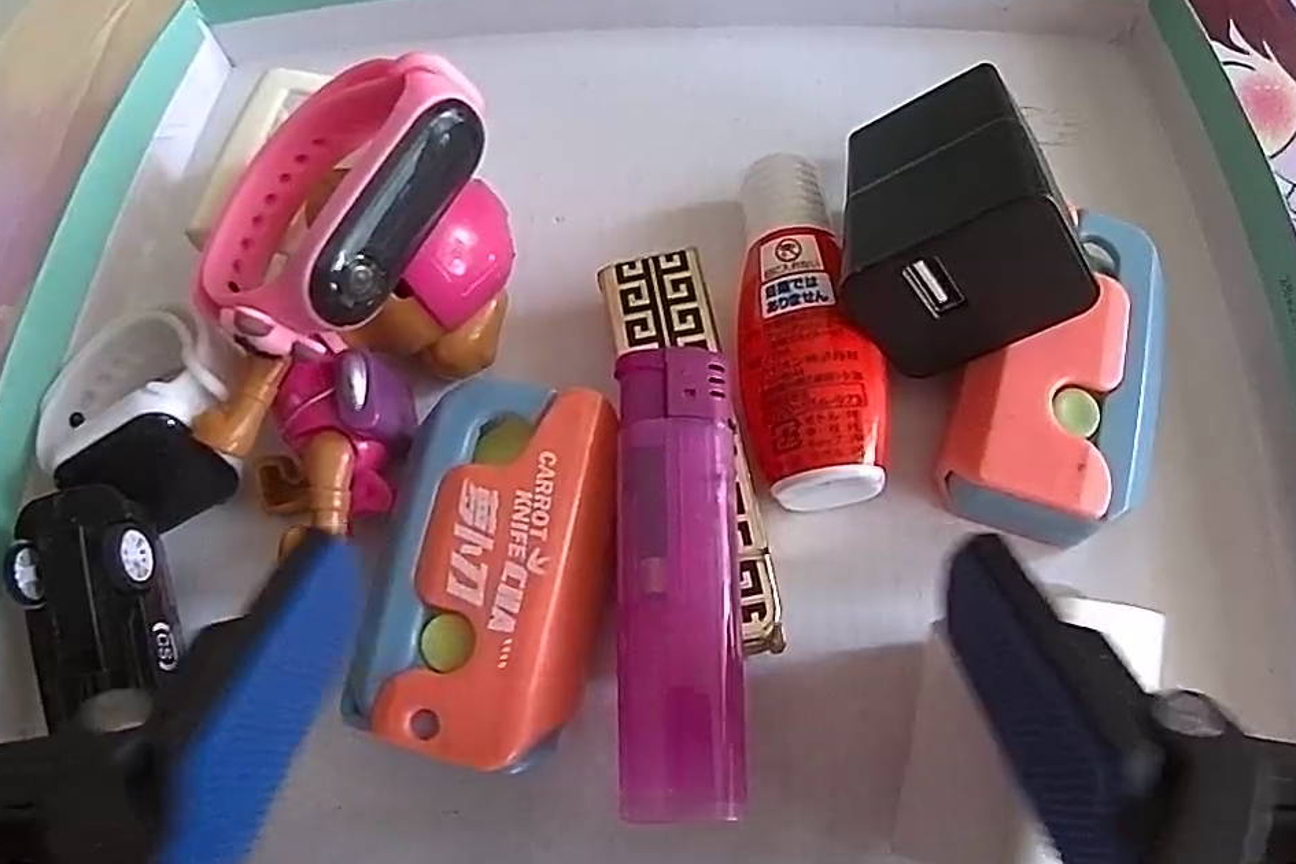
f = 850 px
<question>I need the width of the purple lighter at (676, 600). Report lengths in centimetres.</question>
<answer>1.9 cm</answer>
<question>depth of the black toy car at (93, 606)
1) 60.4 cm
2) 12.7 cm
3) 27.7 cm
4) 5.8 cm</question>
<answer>2) 12.7 cm</answer>
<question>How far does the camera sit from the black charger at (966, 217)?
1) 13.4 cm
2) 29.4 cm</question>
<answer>1) 13.4 cm</answer>
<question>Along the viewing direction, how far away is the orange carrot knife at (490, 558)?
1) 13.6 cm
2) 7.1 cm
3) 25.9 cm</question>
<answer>1) 13.6 cm</answer>
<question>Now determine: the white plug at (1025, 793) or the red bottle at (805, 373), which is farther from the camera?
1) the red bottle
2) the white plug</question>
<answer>1) the red bottle</answer>
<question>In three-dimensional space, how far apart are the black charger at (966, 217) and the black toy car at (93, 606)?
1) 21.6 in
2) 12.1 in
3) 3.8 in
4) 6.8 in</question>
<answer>4) 6.8 in</answer>
